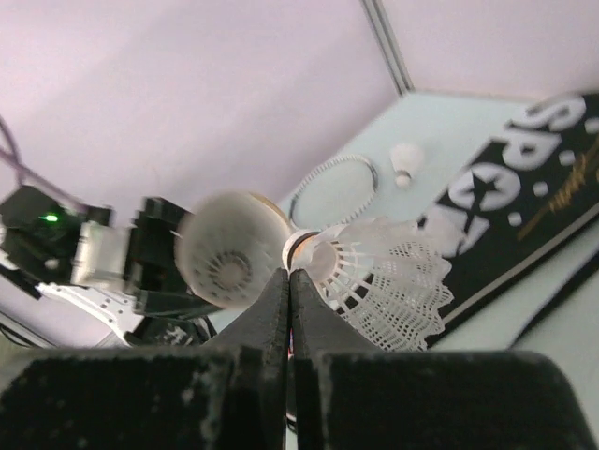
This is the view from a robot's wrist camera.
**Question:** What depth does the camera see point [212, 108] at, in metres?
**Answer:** 0.835m

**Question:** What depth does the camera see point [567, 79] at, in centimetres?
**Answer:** 68.1cm

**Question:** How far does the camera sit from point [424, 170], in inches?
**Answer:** 29.6in

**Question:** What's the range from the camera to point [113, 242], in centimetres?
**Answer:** 32.1cm

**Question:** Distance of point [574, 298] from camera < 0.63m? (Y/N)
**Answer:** Y

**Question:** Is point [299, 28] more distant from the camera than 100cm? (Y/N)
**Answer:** N

